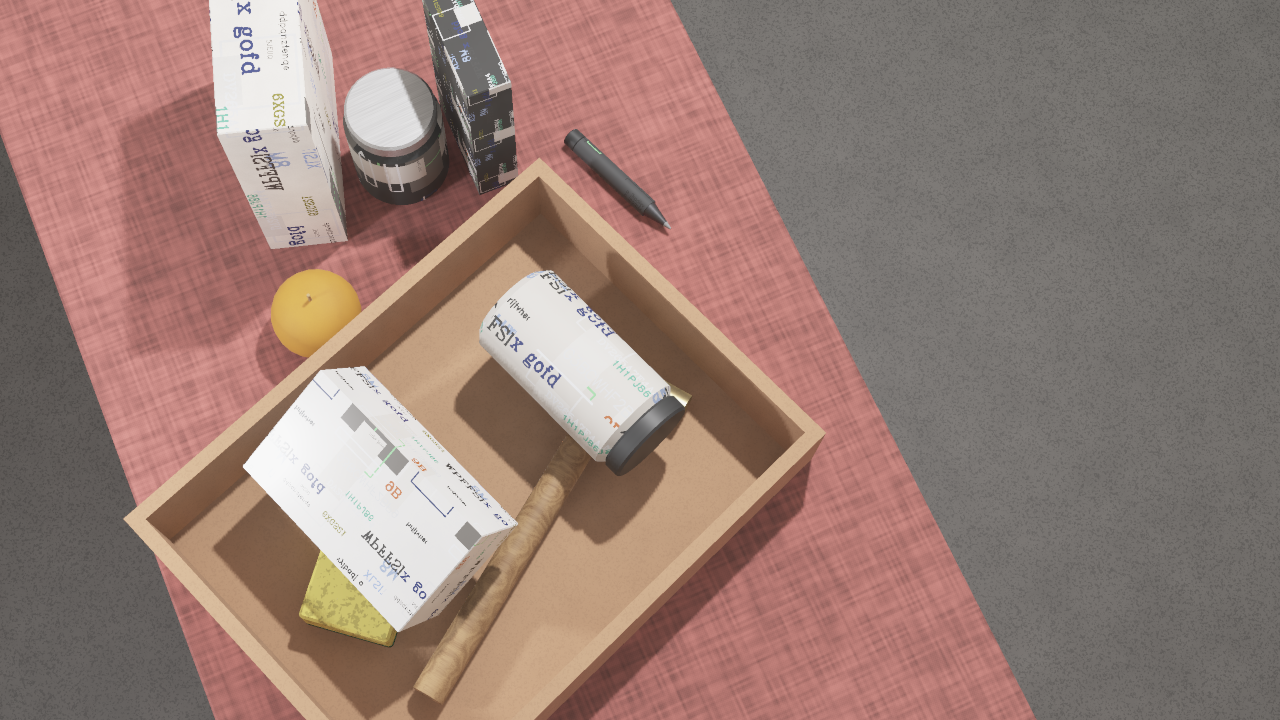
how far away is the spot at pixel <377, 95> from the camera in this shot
approx. 122.4 cm
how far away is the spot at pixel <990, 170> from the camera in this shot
approx. 200.4 cm
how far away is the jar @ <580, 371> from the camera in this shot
approx. 116.5 cm
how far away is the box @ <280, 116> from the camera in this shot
approx. 110.1 cm
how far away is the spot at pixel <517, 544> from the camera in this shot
approx. 120.0 cm
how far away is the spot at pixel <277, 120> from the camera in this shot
approx. 110.0 cm
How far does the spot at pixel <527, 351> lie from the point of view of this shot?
approx. 117.5 cm
